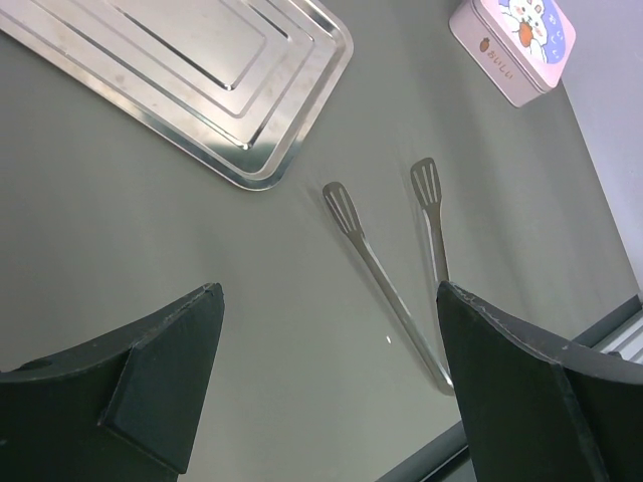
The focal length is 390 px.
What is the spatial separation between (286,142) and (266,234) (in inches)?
4.04

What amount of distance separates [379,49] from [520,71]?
23.4cm

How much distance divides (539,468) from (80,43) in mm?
417

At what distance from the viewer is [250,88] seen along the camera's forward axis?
15.84 inches

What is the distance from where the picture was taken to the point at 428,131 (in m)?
0.517

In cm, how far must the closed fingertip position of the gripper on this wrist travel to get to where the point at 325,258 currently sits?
25.3

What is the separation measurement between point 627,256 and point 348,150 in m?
0.602

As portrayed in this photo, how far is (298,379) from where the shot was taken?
36.3cm

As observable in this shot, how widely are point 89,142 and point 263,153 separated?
0.151m

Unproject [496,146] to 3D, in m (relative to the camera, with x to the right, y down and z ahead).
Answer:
(0.254, -0.143, 0.582)

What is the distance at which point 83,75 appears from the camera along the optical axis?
321 millimetres

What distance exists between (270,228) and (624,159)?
0.683 metres

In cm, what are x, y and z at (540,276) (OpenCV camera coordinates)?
(31.1, 5.1, 56.8)

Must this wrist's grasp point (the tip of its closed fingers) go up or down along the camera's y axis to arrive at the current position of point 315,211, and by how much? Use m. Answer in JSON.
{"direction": "up", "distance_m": 0.051}

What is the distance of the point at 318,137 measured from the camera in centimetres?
43.0

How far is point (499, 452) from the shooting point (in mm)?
92

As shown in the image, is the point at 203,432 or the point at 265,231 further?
the point at 265,231

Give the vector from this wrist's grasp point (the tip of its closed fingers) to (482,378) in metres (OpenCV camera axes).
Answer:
(0.040, 0.017, -0.047)

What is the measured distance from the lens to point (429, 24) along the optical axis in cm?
56.6

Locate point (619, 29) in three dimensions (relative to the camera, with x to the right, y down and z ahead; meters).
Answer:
(0.507, -0.367, 0.673)

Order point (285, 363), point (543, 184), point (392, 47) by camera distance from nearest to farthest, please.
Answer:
point (285, 363), point (392, 47), point (543, 184)

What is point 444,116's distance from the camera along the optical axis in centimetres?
53.8

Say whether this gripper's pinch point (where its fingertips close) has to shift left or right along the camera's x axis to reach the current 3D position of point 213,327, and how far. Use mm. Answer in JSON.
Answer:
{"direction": "left", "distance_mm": 41}

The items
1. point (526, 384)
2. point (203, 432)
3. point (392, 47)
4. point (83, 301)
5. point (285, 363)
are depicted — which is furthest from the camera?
point (392, 47)

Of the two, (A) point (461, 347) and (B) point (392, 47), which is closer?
(A) point (461, 347)

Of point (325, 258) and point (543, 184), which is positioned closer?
point (325, 258)

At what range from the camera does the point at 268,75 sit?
41.6cm
